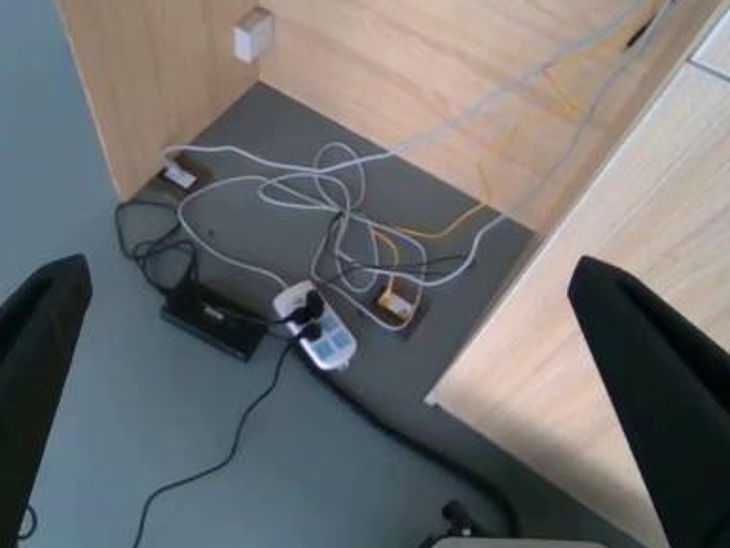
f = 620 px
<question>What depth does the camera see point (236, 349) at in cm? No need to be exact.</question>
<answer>About 106 centimetres.</answer>
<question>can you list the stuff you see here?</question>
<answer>there's a white power strip, a black box with cords, white, yellow and black cables, a white wall box, light wood panels and two dark gripper fingers.</answer>
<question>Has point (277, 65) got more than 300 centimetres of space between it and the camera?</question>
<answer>No.</answer>
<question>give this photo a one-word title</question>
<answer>cables</answer>
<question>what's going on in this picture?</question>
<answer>a bunch of tangled cables and plugged-in electrical gear are lying on a grey floor between light wood panels, with dark gripper fingers at the sides.</answer>
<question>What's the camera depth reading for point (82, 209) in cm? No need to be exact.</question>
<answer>About 115 centimetres.</answer>
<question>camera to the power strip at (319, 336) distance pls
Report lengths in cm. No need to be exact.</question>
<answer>About 110 centimetres.</answer>
